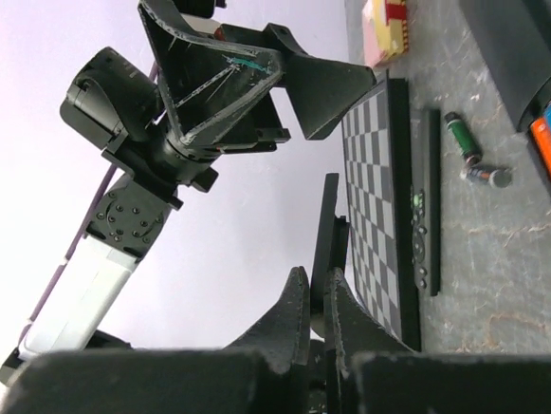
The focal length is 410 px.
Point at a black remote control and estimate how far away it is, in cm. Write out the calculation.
Position in the image: (425, 119)
Edges: (426, 108), (426, 291)
Size in pixels = 291 - 108 = 183 px
Physical size: about 14.8 cm
Distance = focal length * physical size / size in pixels = 410 * 14.8 / 183 = 33.2 cm
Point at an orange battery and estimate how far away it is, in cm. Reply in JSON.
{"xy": [542, 135], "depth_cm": 16.7}
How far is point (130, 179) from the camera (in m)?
0.35
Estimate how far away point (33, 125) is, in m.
0.71
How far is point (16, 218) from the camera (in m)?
0.74
